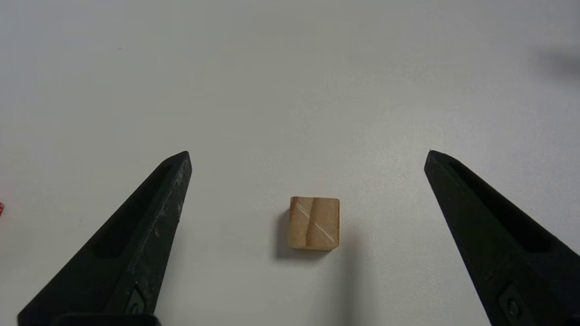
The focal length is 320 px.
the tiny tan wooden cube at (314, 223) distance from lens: 158 millimeters
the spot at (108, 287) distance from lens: 64 millimeters
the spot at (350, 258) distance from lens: 177 millimeters
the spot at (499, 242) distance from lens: 81 millimeters
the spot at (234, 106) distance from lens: 210 millimeters
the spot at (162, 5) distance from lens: 239 millimeters
